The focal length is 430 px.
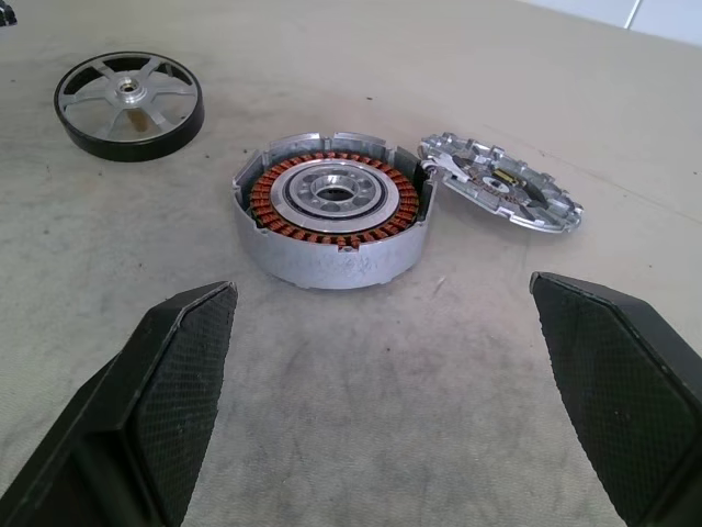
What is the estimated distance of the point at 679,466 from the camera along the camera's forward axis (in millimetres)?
58

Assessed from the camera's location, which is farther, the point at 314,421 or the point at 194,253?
the point at 194,253

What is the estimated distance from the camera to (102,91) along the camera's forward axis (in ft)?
0.823

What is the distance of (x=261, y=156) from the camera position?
21.9 cm

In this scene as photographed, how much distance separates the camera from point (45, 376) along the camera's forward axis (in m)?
0.152

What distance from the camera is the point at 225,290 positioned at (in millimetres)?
97

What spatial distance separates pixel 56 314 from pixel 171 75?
17.8 cm

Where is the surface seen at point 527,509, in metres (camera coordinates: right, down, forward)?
(0.051, 0.070, 0.122)

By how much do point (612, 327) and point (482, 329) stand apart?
9.7 cm

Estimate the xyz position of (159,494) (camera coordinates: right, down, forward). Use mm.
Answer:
(-27, 34, 63)

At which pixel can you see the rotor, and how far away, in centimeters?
[131, 103], 25.4 centimeters

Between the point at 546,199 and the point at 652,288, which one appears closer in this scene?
the point at 652,288

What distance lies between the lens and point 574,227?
204mm

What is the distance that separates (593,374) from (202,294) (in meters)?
0.074

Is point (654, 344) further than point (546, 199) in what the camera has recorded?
No

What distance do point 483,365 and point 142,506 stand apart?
12.3 centimetres

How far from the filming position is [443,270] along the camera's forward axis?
189mm

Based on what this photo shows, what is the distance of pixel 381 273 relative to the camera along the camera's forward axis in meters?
0.179
